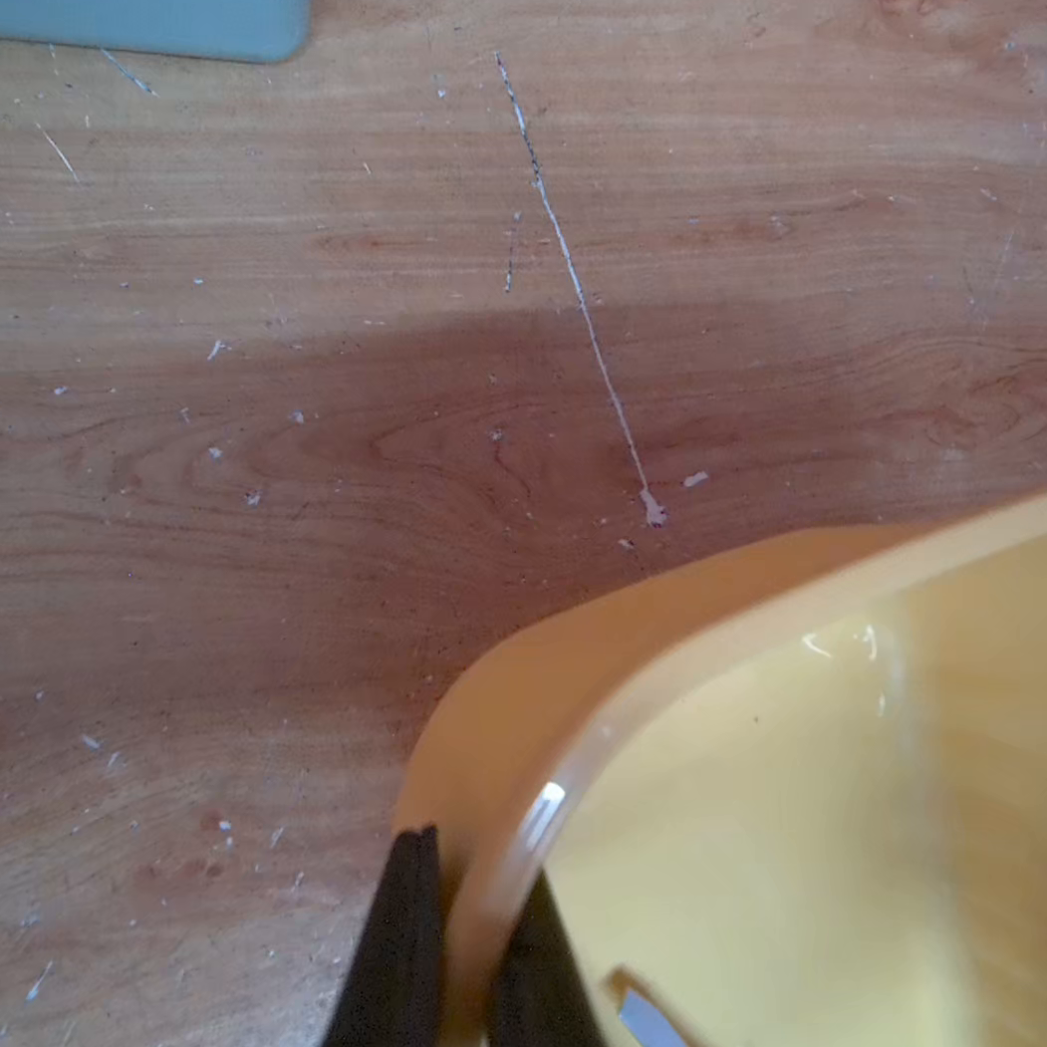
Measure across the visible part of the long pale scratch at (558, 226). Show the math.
Actual size ≈ 17.5 cm
Endpoints: (501, 54), (659, 525)
Size in the image = √((659 - 501)² + (525 - 54)²) = 497 px
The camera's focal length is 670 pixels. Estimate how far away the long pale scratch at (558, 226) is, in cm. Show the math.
Distance = focal length × actual size / size in the image = 670 × 17.5 / 497 = 23.6 cm
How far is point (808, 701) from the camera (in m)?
0.167
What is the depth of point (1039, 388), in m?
0.269
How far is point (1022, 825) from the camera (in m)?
0.165
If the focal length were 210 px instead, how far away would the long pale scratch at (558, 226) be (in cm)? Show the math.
Distance = focal length × actual size / size in the image = 210 × 17.5 / 497 = 7.4 cm
